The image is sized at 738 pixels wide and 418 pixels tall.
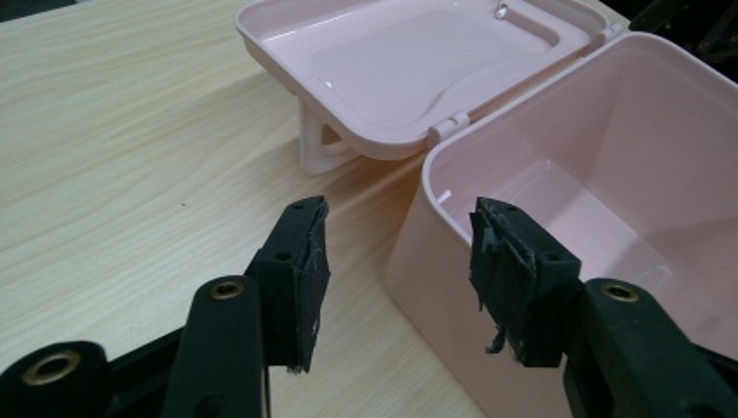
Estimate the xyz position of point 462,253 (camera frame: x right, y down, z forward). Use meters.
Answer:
(0.041, 0.019, 0.161)

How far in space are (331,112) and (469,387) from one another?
0.603 feet

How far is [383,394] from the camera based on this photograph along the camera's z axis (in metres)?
0.231

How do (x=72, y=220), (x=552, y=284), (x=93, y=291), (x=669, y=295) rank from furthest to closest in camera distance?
(x=669, y=295) > (x=72, y=220) > (x=93, y=291) > (x=552, y=284)

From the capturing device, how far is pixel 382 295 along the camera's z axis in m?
0.262

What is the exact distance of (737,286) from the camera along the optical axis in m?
0.264

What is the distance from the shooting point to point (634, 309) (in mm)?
65

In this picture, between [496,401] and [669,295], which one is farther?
[669,295]

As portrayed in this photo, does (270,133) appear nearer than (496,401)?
No

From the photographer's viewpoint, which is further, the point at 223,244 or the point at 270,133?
the point at 270,133

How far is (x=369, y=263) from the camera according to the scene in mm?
273

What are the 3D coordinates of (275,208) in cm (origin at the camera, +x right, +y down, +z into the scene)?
(-6.9, 0.0, 28.4)

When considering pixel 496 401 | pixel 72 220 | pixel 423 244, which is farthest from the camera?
pixel 72 220

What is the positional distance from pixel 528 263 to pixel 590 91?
240 mm

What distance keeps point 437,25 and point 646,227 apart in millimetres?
229

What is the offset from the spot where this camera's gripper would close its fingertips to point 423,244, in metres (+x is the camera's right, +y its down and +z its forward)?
(0.017, 0.011, 0.074)

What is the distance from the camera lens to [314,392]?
226mm

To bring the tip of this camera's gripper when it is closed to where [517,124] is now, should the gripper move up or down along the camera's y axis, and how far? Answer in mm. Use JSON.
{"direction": "up", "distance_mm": 56}

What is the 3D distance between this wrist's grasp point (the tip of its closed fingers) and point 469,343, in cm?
12.1

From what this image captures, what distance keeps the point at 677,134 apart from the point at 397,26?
0.676 ft

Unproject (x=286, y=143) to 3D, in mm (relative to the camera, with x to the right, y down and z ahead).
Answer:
(-68, -54, 315)

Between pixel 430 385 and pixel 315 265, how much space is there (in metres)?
0.185

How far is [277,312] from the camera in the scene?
7.7 cm

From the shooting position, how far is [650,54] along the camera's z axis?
0.797 feet

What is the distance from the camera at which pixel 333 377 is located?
23.2cm

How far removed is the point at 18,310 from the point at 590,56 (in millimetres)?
375

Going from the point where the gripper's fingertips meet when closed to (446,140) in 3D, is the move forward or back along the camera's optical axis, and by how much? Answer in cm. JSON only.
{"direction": "forward", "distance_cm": 6.2}
